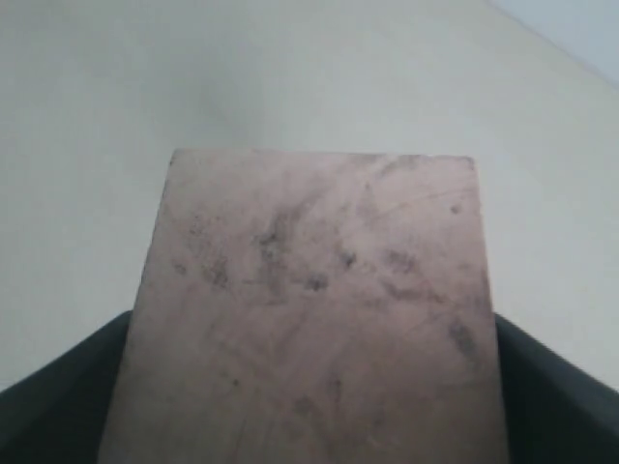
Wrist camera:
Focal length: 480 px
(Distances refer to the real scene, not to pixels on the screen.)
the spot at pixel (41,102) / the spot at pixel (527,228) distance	0.458 metres
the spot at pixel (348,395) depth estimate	0.088 metres
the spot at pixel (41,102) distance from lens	0.476 metres
